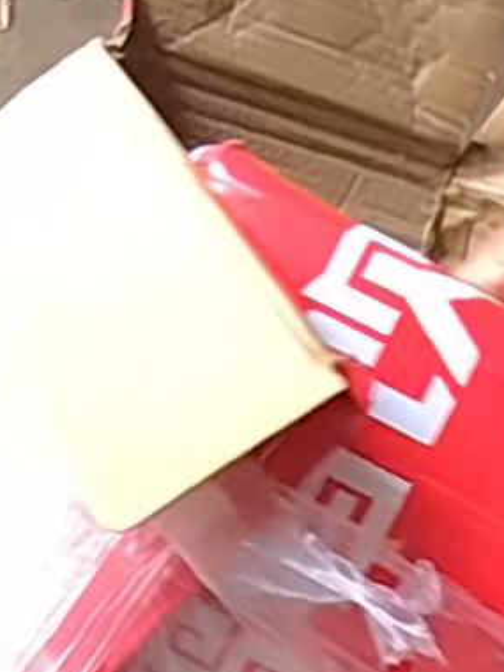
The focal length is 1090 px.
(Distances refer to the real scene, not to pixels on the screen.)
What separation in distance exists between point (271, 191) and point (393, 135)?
174 mm

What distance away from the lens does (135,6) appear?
0.513 metres

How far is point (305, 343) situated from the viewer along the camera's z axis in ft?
1.104

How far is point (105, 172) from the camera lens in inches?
16.05

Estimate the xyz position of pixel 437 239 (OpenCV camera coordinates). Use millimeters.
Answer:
(92, -49, 556)

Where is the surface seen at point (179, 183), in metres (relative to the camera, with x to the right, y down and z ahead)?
(-0.026, -0.055, 0.391)

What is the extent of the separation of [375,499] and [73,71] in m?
0.247

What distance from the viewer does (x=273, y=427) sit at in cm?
32.7

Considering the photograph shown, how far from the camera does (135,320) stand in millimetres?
368

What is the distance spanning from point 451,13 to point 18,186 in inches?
8.62

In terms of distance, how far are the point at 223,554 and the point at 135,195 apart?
132mm

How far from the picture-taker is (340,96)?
52.9cm

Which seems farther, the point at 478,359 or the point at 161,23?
the point at 161,23

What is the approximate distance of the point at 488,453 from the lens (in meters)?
0.364

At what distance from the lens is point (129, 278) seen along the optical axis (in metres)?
0.376

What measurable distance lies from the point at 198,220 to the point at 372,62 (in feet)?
0.612

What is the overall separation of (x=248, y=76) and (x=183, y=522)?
0.851 ft

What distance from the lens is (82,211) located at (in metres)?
0.402

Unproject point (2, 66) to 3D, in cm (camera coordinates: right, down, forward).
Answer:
(-28.5, -30.9, 122.0)
